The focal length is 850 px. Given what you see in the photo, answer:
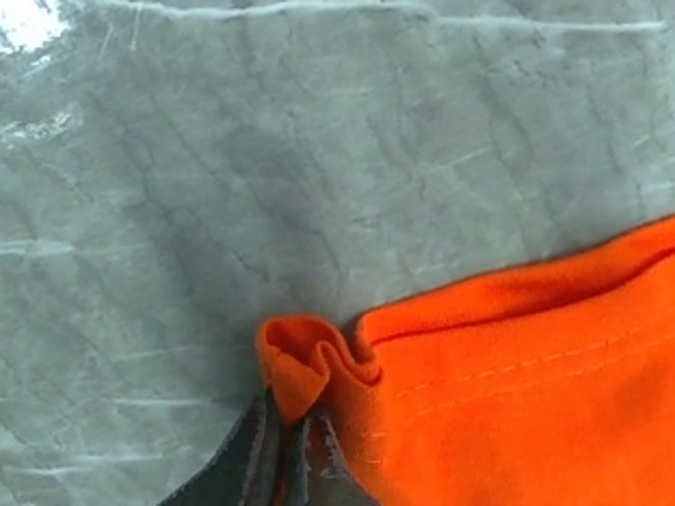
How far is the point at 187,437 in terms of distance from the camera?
0.498 ft

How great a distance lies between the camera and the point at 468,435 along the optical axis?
0.512ft

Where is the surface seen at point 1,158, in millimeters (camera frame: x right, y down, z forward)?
(-51, -14, 129)

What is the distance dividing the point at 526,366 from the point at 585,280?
0.061ft

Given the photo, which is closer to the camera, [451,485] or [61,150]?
[61,150]

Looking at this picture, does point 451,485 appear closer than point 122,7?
No

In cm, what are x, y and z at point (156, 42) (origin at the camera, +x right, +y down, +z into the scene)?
(-2.6, -3.1, 12.6)

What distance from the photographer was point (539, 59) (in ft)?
0.44

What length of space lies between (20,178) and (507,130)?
0.08m

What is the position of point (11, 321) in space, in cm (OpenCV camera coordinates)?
(-5.4, 1.1, 13.9)

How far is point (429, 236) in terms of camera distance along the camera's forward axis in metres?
0.14

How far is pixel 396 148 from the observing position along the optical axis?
136 millimetres

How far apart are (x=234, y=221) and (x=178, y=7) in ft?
0.11

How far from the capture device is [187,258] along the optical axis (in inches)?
5.46

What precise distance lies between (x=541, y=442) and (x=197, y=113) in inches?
3.44

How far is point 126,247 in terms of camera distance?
137 mm

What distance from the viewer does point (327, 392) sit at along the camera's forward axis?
0.15m

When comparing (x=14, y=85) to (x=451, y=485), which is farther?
(x=451, y=485)

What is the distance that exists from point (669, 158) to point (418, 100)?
0.146 feet

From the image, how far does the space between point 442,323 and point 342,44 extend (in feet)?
0.17

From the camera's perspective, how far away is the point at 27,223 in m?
0.13
